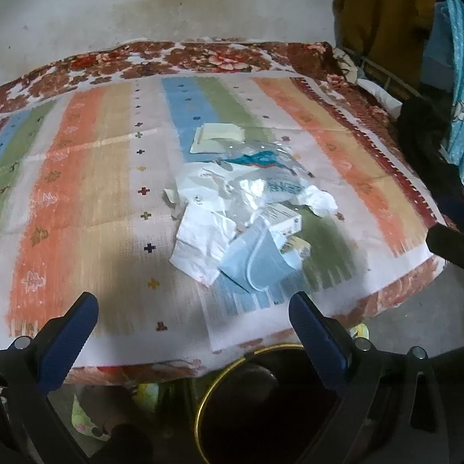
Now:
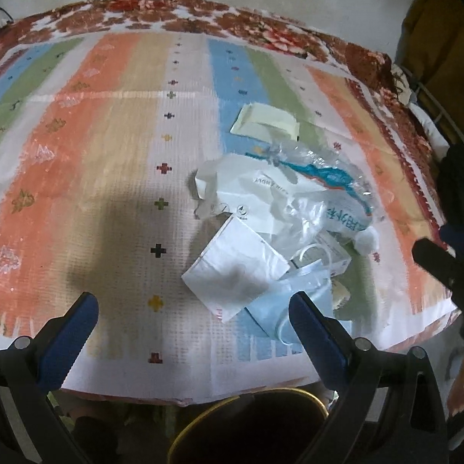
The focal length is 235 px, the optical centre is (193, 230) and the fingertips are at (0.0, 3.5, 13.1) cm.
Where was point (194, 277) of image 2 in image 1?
[178, 257]
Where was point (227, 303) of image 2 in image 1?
[206, 270]
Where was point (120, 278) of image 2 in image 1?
[124, 273]
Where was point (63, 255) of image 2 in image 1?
[78, 267]
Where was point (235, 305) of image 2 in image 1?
[212, 270]
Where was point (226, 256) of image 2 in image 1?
[193, 231]
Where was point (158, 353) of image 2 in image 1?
[162, 322]
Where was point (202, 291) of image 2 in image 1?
[186, 266]
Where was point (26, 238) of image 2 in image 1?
[47, 262]
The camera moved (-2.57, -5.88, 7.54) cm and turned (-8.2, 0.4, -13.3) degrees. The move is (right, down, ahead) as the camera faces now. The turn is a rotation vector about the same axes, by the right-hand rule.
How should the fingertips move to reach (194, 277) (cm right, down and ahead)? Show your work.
Match in image 1: (178, 257)
Lens distortion: small
Corrected for the turn = (178, 257) rotated by (8.2, -0.4, 13.3) degrees = (175, 219)
Disparity in y = 219 - 277 = -58 px
Pixels from centre = 219 - 230 = -11 px
Depth = (focal length × move down - pixels from centre × move ahead) / disparity = (235 × (-5.88) - (-11) × 7.54) / (-58) = (-1381.8 - (-82.94)) / (-58) = -1298.86 / (-58) = 22.4 cm
Right of the camera = (x - centre x) × depth / focal length = (194 - 193) × 22.4 / 235 = 0.1 cm
Down from the camera = (y - centre y) × depth / focal length = (277 - 230) × 22.4 / 235 = 4.5 cm
From the fingertips = (right, down, depth) - fingertips = (0.1, 4.5, 22.4) - (0.0, 3.5, 13.1) = (0.1, 1.0, 9.3) cm
Between the fingers? no
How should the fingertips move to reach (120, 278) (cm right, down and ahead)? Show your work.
Match in image 1: (124, 273)
Lens distortion: small
Corrected for the turn = (124, 273) rotated by (8.2, -0.4, 13.3) degrees = (119, 222)
Disparity in y = 222 - 278 = -56 px
Pixels from centre = 222 - 230 = -8 px
Depth = (focal length × move down - pixels from centre × move ahead) / disparity = (235 × (-5.88) - (-8) × 7.54) / (-56) = (-1381.8 - (-60.32)) / (-56) = -1321.48 / (-56) = 23.6 cm
Right of the camera ≈ -7.7 cm
Down from the camera ≈ 5.1 cm
From the fingertips = (right, down, depth) - fingertips = (-7.7, 5.1, 23.6) - (0.0, 3.5, 13.1) = (-7.7, 1.6, 10.5) cm
Between the fingers? no
